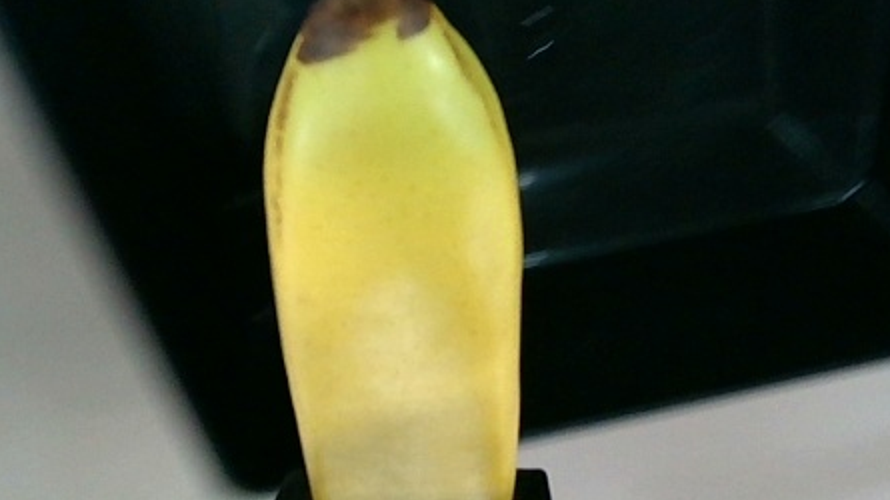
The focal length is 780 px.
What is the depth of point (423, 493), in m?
0.140
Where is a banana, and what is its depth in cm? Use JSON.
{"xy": [391, 173], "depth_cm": 11.3}
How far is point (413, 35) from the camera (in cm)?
10.8
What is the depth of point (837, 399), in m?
0.468
